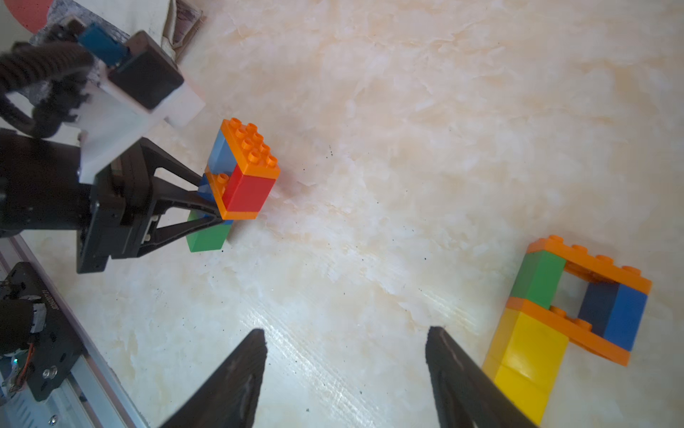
Operator: what is distance of the point at (x=170, y=265) to the camera
1. 4.0 inches
2. 6.9 inches
3. 12.2 inches
4. 2.2 inches
Robot: 3. 12.2 inches
Operator: Which would the camera see as farther away: the point at (x=88, y=133) or the point at (x=229, y=39)?
1. the point at (x=229, y=39)
2. the point at (x=88, y=133)
Robot: 1. the point at (x=229, y=39)
Operator: From the camera, how far is the point at (x=340, y=162)?
1. 11.4 inches
2. 6.6 inches
Robot: 1. 11.4 inches
Operator: Compute the depth of the point at (x=398, y=311) in camera coordinates.
1. 4.3 inches
2. 9.1 inches
Robot: 2. 9.1 inches
Operator: distance the point at (x=620, y=148) and the point at (x=408, y=292)
1. 4.6 inches
2. 6.5 inches
3. 9.1 inches
4. 3.3 inches
Robot: 3. 9.1 inches
Operator: Tell me the distance from the viewpoint to the point at (x=620, y=148).
1. 8.7 inches
2. 4.6 inches
Robot: 1. 8.7 inches
Operator: What is the distance between the camera and the point at (x=408, y=292)?
1. 9.2 inches
2. 16.8 inches
3. 5.0 inches
4. 2.7 inches
Robot: 1. 9.2 inches
